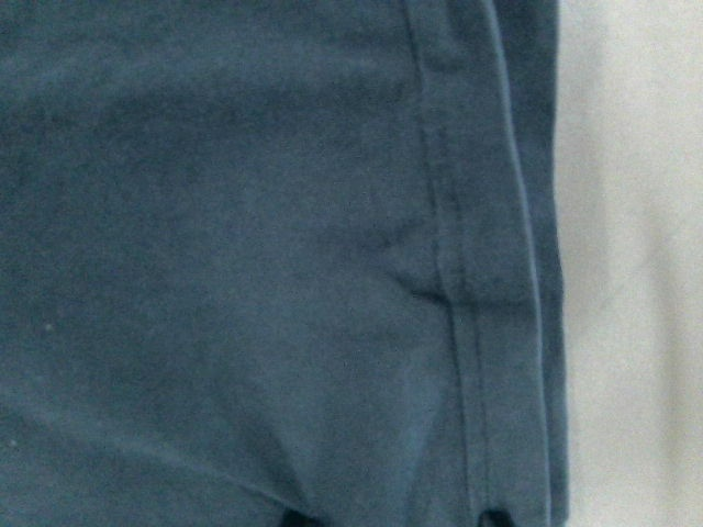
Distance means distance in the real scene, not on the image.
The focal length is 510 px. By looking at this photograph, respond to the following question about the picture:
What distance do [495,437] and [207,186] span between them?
102mm

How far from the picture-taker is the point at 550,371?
0.460 feet

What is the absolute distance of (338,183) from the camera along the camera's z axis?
131 millimetres

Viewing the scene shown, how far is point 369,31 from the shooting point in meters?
0.12

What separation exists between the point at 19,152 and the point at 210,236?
51 mm

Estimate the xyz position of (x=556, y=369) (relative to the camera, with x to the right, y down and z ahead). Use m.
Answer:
(0.056, 0.030, 0.140)

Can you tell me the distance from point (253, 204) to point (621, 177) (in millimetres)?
96

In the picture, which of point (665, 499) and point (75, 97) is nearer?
point (75, 97)

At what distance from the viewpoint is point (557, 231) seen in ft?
0.44

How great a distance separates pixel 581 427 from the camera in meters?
0.14

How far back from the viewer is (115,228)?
0.435 feet

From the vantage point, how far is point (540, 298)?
5.32 inches

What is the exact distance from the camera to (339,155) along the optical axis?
13.0 cm

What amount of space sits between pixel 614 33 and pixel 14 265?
0.17m

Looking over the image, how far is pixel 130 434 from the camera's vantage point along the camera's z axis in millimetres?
134

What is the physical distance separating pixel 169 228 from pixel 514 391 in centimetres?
10.2

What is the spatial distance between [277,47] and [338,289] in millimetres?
62

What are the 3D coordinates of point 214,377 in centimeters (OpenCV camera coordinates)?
(-3.7, 3.1, 13.5)

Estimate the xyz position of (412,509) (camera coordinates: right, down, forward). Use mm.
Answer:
(17, 70, 143)
